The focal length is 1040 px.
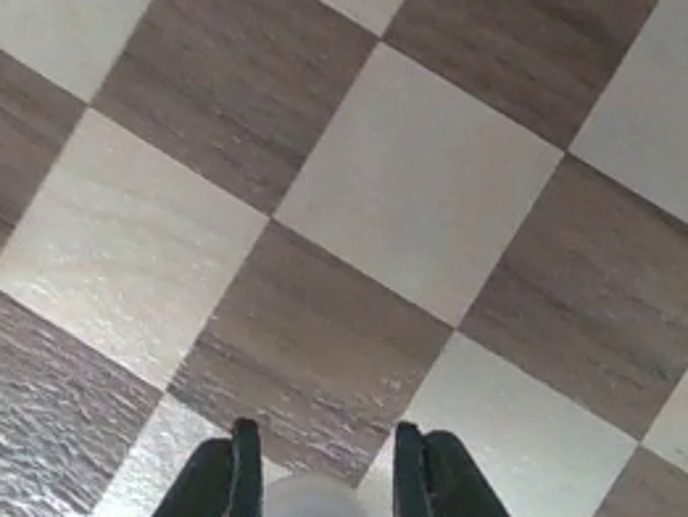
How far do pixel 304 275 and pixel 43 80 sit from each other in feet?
0.153

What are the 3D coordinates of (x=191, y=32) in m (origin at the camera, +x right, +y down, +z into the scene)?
(-0.022, -0.032, 0.143)

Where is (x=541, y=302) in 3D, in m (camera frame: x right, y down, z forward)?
(0.028, 0.006, 0.149)

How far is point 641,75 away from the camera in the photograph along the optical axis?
0.475 ft

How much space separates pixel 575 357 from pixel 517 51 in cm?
4.4

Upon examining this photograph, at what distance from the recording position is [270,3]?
143 millimetres

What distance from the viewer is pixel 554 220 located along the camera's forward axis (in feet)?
0.483

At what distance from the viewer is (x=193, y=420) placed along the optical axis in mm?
151

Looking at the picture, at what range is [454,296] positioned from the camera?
0.149m

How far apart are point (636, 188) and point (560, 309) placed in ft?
0.066

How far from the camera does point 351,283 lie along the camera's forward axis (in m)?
0.148

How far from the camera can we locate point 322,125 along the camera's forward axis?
14.5cm

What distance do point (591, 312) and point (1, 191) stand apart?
0.281 ft

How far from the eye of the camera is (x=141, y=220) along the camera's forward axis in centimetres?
14.7

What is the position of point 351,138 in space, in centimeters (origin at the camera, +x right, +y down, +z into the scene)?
(0.1, -1.7, 14.5)

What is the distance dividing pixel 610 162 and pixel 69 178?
77mm

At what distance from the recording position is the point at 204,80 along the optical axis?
0.144 m

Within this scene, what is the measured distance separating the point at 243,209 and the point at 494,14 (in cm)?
4.5
